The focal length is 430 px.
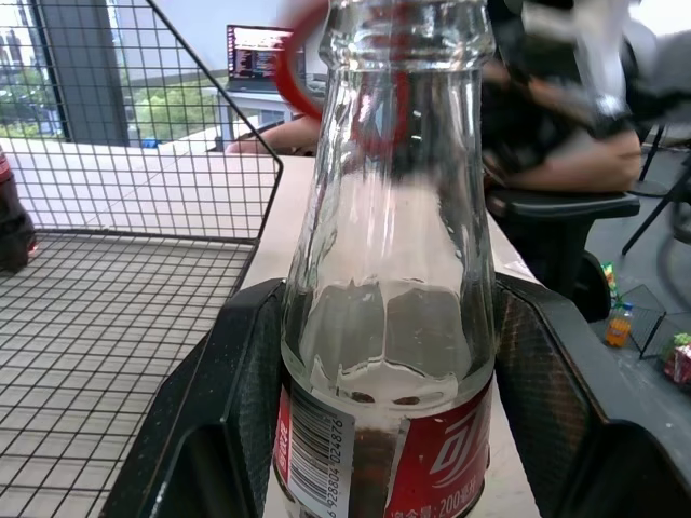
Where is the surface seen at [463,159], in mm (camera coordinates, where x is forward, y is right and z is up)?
(77, 21, 18)

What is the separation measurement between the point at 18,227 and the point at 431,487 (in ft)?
1.112

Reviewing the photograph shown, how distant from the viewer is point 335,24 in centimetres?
7.7

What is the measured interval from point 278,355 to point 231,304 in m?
0.014

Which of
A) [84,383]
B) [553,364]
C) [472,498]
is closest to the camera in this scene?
[553,364]

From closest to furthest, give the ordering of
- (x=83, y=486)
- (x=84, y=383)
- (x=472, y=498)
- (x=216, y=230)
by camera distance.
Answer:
1. (x=472, y=498)
2. (x=83, y=486)
3. (x=84, y=383)
4. (x=216, y=230)

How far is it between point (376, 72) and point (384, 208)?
23 mm

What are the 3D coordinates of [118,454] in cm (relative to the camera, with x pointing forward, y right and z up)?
(17.5, -9.4, -8.1)

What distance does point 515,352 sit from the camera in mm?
77

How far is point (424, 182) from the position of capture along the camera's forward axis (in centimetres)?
7.6

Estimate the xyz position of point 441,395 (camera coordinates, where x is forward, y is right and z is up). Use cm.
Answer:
(7.4, 1.7, -2.4)

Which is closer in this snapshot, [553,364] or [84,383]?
[553,364]

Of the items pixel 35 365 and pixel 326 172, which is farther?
pixel 35 365

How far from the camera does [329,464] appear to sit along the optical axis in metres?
0.078

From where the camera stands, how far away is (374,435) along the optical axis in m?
0.074

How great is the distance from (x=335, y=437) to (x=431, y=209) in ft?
0.145

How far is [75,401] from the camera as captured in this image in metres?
0.200

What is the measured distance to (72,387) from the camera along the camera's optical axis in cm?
20.8

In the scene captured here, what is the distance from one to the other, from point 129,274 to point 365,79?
0.282 metres

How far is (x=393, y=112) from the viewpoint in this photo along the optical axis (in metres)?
0.073

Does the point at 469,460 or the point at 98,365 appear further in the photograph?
the point at 98,365

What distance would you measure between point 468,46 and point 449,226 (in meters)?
0.030

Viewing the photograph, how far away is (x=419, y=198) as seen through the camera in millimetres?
77
